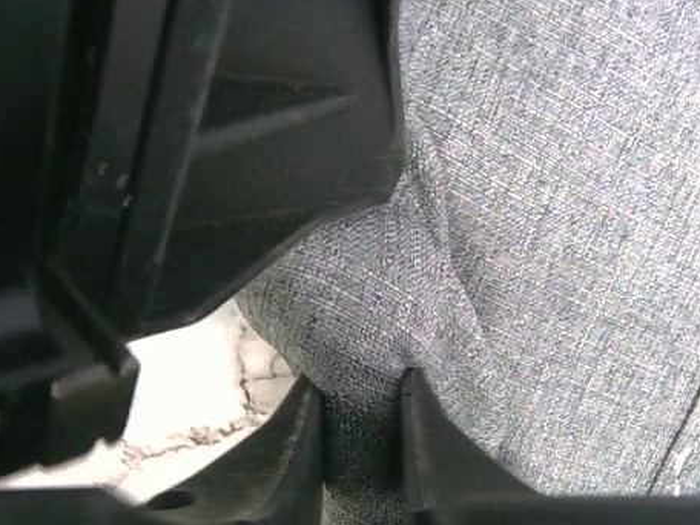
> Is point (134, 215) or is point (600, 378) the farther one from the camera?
Point (600, 378).
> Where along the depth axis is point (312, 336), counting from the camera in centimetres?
13.3 cm.
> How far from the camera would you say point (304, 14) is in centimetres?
7.7 cm.
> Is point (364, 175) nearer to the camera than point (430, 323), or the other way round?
Point (364, 175).
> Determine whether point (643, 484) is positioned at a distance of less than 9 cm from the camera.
No.
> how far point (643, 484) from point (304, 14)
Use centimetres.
16.2 cm.
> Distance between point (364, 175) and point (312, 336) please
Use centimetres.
4.0 cm.
